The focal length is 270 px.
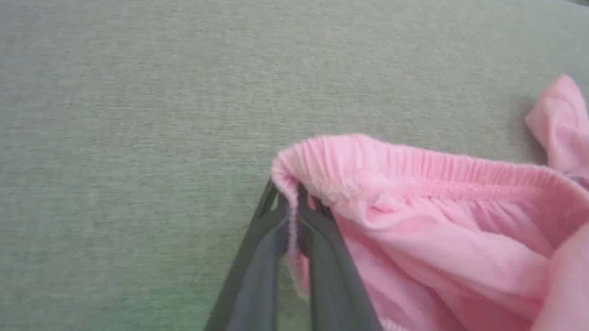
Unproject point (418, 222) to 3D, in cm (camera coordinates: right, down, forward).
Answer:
(5.3, 2.5, 12.1)

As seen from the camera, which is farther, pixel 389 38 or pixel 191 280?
pixel 389 38

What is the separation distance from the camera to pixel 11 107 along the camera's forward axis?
12.2cm

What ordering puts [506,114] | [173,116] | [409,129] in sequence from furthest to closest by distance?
[506,114] > [409,129] > [173,116]

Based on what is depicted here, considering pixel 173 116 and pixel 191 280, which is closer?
pixel 191 280

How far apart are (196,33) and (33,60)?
9.0 cm

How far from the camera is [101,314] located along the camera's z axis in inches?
3.85

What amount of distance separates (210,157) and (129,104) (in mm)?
52

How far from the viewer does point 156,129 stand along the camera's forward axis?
13.1 cm

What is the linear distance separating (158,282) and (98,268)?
2.4 cm

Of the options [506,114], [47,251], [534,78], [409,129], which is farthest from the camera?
[534,78]

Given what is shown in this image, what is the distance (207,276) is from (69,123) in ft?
0.326

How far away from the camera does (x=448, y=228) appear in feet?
0.404

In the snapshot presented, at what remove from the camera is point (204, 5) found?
17.8 centimetres

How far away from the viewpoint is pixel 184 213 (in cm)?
11.8

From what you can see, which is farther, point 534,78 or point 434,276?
point 534,78

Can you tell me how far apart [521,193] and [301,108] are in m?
0.127

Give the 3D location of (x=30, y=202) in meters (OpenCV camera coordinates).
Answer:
(-0.111, 0.016, 0.107)

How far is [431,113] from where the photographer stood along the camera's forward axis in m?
0.170

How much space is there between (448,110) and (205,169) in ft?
0.496

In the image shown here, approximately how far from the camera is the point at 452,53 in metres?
0.203

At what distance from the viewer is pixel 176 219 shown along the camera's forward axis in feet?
0.380

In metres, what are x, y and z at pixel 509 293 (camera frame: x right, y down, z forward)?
(0.086, 0.052, 0.112)
